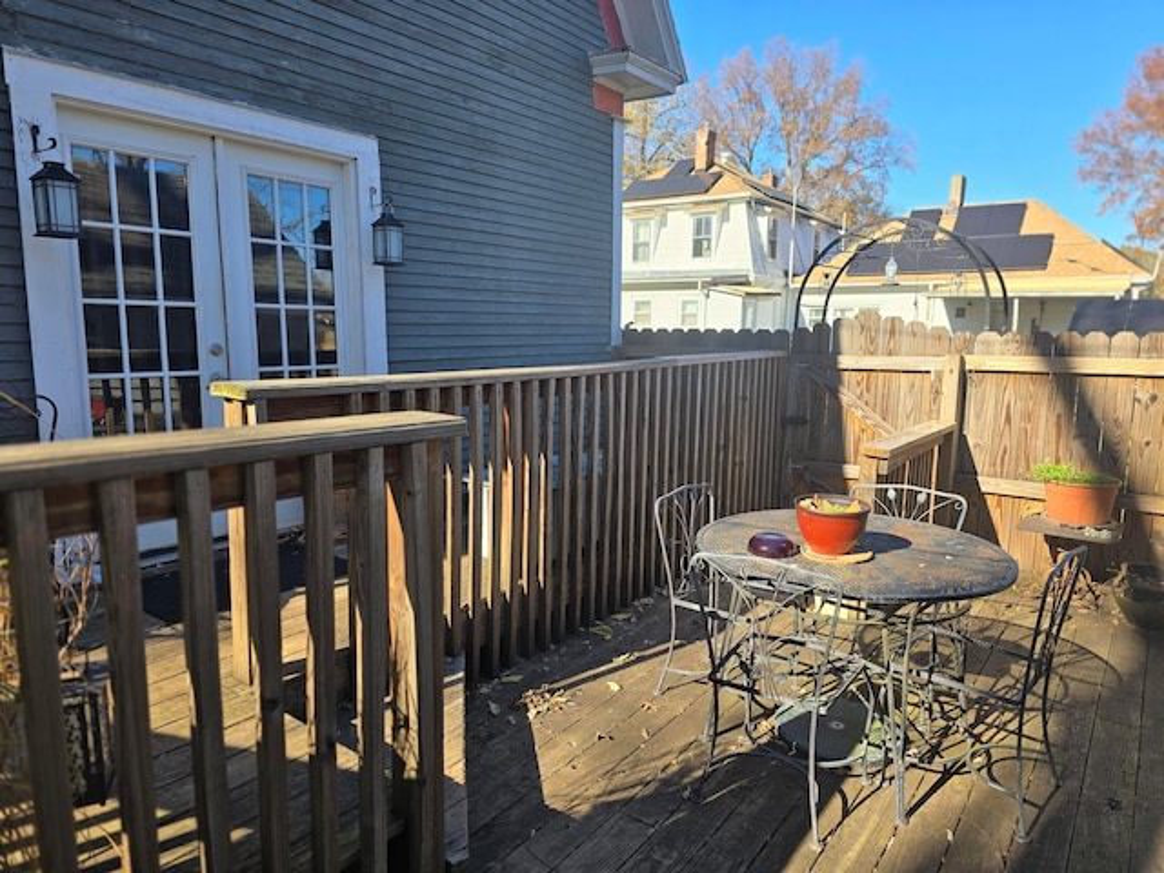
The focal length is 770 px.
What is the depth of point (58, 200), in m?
3.121
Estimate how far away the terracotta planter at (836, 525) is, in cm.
259.4
